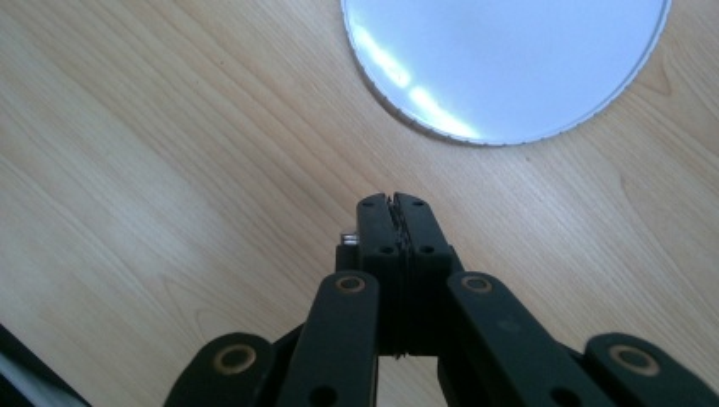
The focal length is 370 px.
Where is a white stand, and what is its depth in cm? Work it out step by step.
Position in the image: (509, 68)
Opposite edges: (363, 72), (638, 72)
Span in pixels = 638 - 363 = 275 px
Physical span: about 14.3 cm
Distance = focal length * physical span / span in pixels = 370 * 14.3 / 275 = 19.2 cm
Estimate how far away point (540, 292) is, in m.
0.22
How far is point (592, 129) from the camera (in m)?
0.21
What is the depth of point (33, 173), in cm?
22.6
